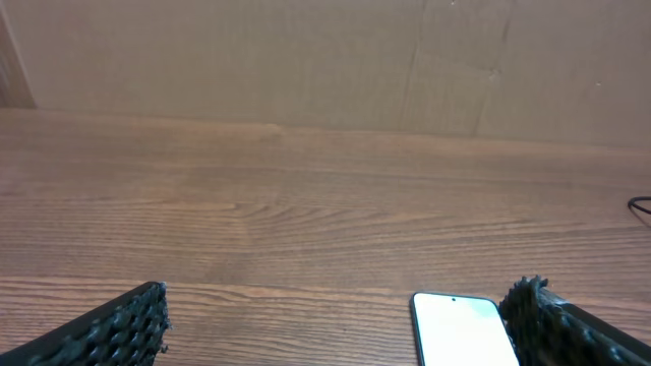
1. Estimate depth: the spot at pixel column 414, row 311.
28.3 cm or so.
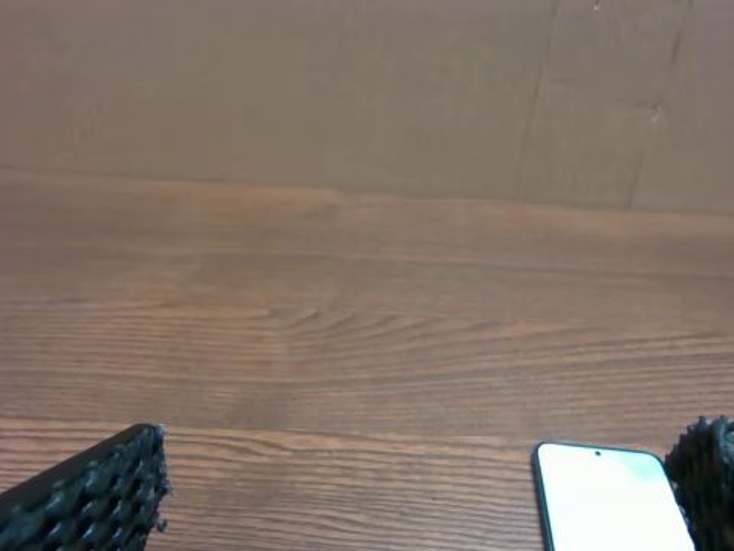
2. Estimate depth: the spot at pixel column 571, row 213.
58.2 cm or so.
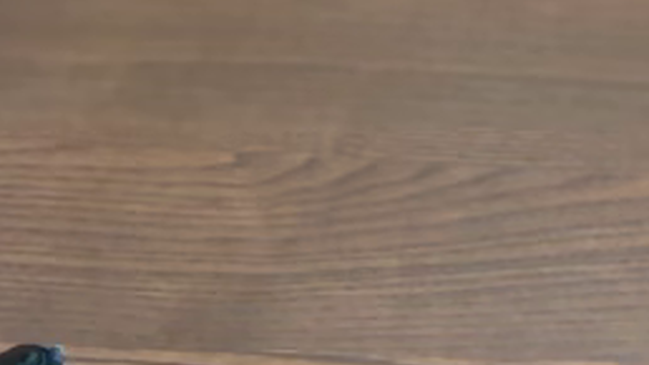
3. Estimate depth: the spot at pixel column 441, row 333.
31.5 cm or so.
